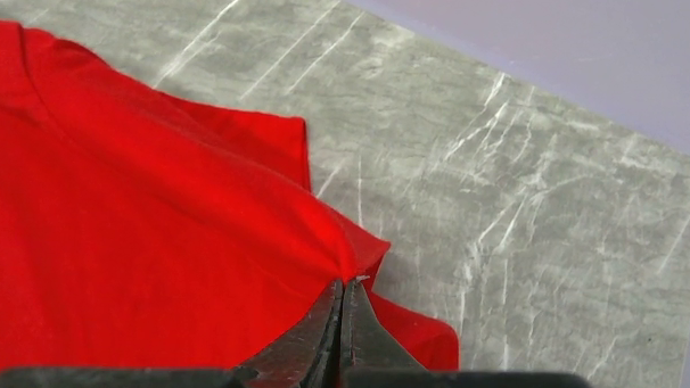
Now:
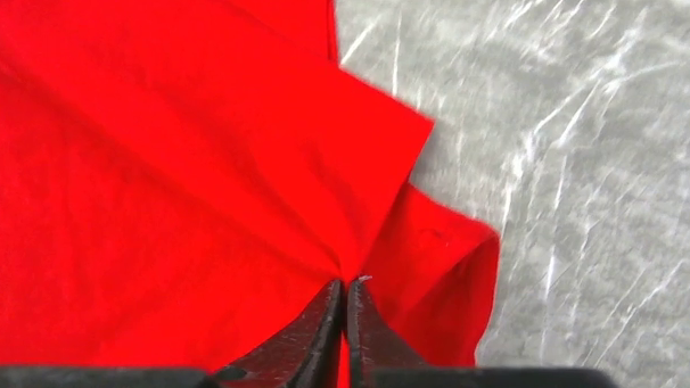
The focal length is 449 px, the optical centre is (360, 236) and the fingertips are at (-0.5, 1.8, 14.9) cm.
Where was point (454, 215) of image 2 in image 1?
[419, 314]
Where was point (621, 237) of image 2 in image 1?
[561, 322]
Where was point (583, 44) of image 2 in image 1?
[509, 168]
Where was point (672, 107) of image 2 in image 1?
[588, 210]
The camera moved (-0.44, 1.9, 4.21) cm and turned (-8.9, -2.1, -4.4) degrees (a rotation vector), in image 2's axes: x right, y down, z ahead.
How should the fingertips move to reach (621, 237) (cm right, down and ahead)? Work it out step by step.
In image 1: (561, 322)
Lens distortion: small
With the camera's turn undone = (561, 322) rotated by (8.9, 2.1, 4.4) degrees = (572, 268)
Disparity in x = 572 - 621 = -49 px
Pixels from centre = 572 - 360 = 212 px
Depth = (focal length × move right - pixels from centre × move ahead) / disparity = (449 × (-0.44) - 212 × 4.21) / (-49) = (-197.56 - 892.52) / (-49) = -1090.08 / (-49) = 22.2 cm
Right of the camera = (x - centre x) × depth / focal length = (621 - 360) × 22.2 / 449 = 12.9 cm
Down from the camera = (y - centre y) × depth / focal length = (237 - 236) × 22.2 / 449 = 0.0 cm
Offset = (right, down, depth) - fingertips = (12.9, 0.0, 22.2) - (-0.5, 1.8, 14.9) = (13.4, -1.8, 7.3) cm
Between the fingers? no
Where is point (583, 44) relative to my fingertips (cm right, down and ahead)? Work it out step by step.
In image 1: (509, 168)
Lens distortion: small
With the camera's turn undone = (509, 168) rotated by (8.9, 2.1, 4.4) degrees = (541, 106)
Disparity in y = 106 - 44 = 62 px
Pixels from centre = 106 - 236 = -130 px
Depth = (focal length × move down - pixels from centre × move ahead) / disparity = (449 × 1.9 - (-130) × 4.21) / 62 = (853.1 - (-547.3)) / 62 = 1400.4 / 62 = 22.6 cm
Right of the camera ≈ 11.4 cm
Down from the camera ≈ -9.8 cm
Offset = (right, down, depth) - fingertips = (11.4, -9.8, 22.6) - (-0.5, 1.8, 14.9) = (11.9, -11.6, 7.7) cm
Between the fingers? no
